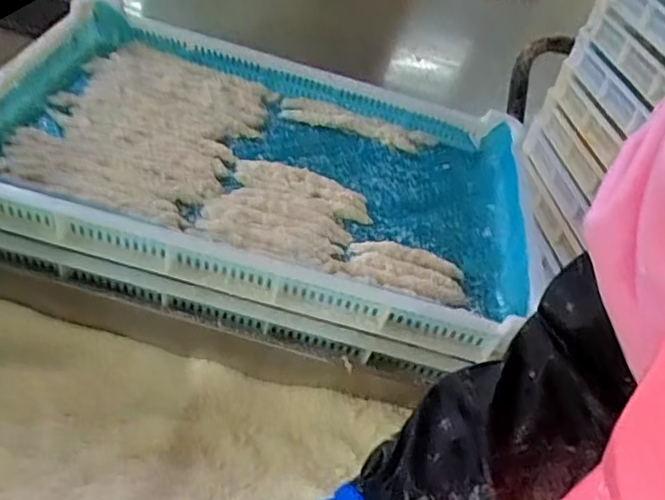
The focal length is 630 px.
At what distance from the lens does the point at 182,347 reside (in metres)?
0.60

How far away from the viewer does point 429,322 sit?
1.833 ft

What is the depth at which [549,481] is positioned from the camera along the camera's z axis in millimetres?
371

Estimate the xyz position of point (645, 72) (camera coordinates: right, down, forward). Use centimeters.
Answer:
(46.2, -26.2, 94.9)

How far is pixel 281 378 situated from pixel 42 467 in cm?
21.9

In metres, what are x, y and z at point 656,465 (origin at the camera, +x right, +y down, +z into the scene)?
(0.112, 0.075, 0.222)

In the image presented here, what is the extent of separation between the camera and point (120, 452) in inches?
21.09

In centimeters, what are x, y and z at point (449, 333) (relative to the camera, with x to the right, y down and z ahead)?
(10.4, 7.4, 56.4)

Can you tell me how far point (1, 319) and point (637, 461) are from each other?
0.54 metres

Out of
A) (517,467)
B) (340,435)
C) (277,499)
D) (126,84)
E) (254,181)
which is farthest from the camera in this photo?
(126,84)

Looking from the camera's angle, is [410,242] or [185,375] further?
[410,242]

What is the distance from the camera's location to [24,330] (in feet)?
1.89

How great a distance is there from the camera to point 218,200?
620 mm

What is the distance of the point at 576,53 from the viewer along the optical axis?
3.657 feet

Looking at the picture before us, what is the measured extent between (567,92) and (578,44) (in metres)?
0.09

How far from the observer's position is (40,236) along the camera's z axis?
55.2 centimetres

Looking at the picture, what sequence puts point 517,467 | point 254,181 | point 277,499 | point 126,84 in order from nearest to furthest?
point 517,467
point 277,499
point 254,181
point 126,84

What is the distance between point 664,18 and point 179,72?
0.70 metres

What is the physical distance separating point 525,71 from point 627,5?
1.017 ft

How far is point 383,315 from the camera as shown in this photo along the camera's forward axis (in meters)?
0.56

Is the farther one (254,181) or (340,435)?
(254,181)

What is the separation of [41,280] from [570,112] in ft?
2.94
